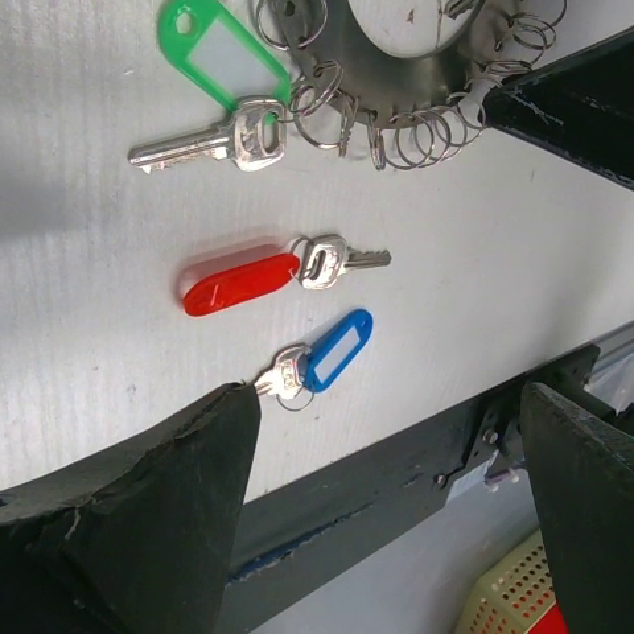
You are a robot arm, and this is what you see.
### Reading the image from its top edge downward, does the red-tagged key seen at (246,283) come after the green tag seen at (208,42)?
Yes

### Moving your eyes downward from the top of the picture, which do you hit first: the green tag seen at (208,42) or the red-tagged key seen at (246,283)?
The green tag

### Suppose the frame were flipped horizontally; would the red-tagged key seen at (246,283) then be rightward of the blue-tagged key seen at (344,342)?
Yes

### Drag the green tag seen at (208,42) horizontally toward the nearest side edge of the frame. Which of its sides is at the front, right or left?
Left

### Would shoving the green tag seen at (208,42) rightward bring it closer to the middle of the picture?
Yes

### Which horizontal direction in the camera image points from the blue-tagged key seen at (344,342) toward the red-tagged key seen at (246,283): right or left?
Left

